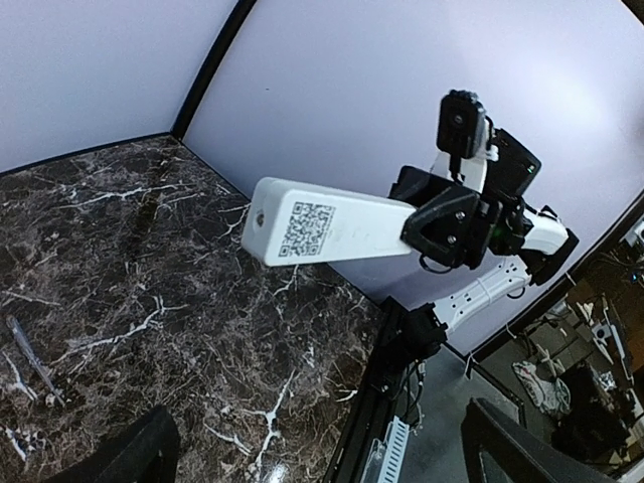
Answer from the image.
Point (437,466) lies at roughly 51.6cm from the camera.
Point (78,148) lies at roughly 59.6cm from the camera.
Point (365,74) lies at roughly 68.8cm from the camera.
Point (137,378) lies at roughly 37.0cm from the camera.
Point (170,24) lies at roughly 57.8cm from the camera.
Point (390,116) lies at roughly 70.4cm from the camera.
